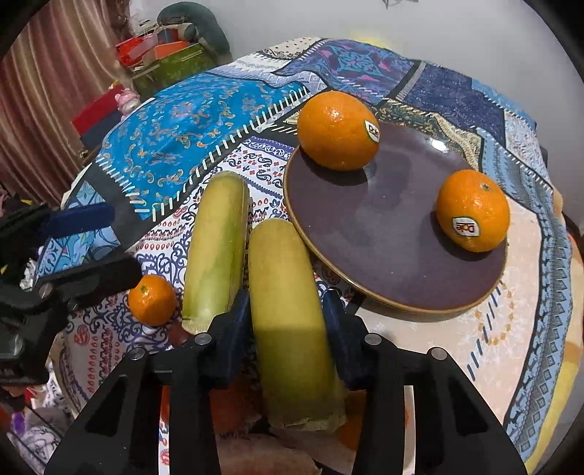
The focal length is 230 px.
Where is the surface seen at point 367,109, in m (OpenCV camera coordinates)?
(0.064, -0.103, 0.145)

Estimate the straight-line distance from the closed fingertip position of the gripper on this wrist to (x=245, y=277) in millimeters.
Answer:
31

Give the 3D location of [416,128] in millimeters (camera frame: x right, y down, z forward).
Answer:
(168, -145, 227)

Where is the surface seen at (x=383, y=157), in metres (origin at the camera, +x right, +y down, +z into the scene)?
(0.090, -0.077, 0.183)

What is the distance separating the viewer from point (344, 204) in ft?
0.534

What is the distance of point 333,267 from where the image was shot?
0.119 meters

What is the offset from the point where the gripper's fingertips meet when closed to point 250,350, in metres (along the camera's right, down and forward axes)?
(-0.021, 0.025, -0.011)

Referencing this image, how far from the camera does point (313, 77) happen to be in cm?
26.1

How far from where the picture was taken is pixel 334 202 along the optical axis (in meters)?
0.163

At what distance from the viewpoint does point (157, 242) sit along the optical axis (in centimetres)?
16.6

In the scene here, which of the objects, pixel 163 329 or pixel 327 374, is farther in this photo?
pixel 163 329

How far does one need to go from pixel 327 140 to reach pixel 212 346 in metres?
0.142

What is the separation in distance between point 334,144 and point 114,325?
0.679ft

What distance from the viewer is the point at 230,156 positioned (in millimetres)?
206

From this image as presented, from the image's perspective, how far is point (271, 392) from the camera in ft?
0.254

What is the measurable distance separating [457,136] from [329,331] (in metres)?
0.306

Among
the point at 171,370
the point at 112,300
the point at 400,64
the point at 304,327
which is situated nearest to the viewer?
the point at 171,370

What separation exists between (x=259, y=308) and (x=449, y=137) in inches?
12.08

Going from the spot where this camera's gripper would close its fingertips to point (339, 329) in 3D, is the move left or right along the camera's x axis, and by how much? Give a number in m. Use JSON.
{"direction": "right", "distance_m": 0.021}

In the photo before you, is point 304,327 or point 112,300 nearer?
point 304,327

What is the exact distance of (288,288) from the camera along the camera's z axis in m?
0.104

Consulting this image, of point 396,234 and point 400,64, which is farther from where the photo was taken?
point 400,64

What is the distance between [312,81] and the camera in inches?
10.20

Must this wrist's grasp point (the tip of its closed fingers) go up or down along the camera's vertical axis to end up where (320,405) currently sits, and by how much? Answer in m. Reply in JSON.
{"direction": "down", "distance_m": 0.025}

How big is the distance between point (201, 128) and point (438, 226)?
26.5 cm

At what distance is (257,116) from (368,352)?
0.248 metres

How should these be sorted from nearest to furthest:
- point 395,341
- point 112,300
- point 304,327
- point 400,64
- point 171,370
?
1. point 171,370
2. point 304,327
3. point 395,341
4. point 112,300
5. point 400,64
